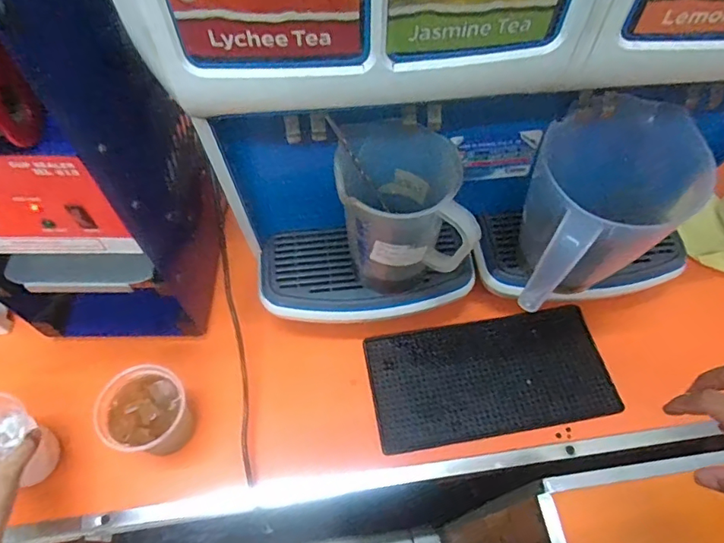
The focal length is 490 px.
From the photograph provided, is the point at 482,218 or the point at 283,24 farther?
the point at 482,218

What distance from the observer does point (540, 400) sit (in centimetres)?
60.9

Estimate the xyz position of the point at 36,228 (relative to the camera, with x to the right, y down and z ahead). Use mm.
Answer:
(-284, -37, 435)

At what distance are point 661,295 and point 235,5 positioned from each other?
30.30 inches

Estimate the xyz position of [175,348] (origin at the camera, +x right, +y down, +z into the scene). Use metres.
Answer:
(-0.236, 0.098, 0.627)

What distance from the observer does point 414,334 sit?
64.3 cm

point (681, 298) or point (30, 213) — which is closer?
point (30, 213)

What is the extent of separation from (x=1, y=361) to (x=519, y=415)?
0.662m

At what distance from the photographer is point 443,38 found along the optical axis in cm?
30.5

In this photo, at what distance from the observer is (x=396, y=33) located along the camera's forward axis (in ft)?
0.976

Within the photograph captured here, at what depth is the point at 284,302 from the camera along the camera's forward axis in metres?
0.595

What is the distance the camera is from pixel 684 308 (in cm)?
76.8

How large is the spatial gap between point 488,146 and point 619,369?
1.901ft

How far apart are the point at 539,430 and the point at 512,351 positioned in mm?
99

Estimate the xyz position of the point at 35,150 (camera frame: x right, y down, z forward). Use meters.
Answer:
(-0.231, -0.085, 0.354)

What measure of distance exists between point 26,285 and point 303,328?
1.019 feet

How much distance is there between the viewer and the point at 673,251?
591 millimetres

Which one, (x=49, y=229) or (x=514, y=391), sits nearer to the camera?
(x=49, y=229)

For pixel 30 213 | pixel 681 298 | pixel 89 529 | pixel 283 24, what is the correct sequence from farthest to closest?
pixel 681 298, pixel 89 529, pixel 30 213, pixel 283 24

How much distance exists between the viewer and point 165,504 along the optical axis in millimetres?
574

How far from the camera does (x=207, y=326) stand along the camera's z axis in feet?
2.080

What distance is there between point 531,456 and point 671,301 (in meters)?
0.387

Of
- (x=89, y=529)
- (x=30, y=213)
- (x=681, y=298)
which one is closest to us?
(x=30, y=213)
